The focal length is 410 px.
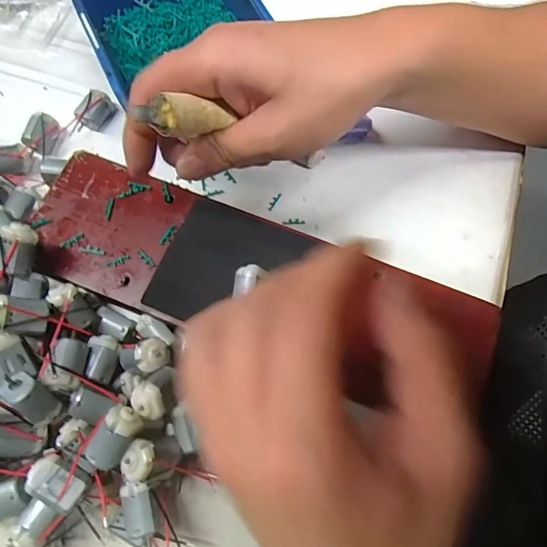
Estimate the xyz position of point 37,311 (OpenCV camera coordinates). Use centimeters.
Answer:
(-12.5, 2.0, 21.5)

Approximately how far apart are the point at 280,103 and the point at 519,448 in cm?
34.0

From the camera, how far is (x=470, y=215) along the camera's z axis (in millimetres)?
291

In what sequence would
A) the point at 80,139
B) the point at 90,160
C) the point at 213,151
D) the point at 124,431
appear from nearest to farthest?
the point at 124,431 → the point at 213,151 → the point at 90,160 → the point at 80,139

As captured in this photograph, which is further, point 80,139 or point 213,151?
point 80,139

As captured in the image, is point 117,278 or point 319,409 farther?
point 117,278

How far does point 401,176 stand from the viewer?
0.299 meters

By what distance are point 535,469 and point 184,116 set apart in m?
0.373

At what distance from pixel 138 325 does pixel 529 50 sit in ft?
0.906

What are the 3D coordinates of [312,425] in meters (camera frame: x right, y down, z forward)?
(0.010, 0.041, 0.109)

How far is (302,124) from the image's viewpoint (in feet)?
0.638

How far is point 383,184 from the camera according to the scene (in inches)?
11.70

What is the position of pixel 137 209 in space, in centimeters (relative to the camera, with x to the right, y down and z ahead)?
(-8.7, -4.1, 26.4)

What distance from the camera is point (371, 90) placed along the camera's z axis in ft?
0.644

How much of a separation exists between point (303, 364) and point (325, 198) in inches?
7.72

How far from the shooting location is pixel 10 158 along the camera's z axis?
0.931 feet

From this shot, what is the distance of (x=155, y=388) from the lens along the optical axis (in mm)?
207

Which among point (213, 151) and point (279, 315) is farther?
point (213, 151)

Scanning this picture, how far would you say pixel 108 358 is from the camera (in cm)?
22.9

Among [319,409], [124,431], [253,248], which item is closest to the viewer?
[319,409]

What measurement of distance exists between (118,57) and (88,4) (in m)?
0.042

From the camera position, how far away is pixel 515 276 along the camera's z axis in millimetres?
1283

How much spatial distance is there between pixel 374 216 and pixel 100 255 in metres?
0.185
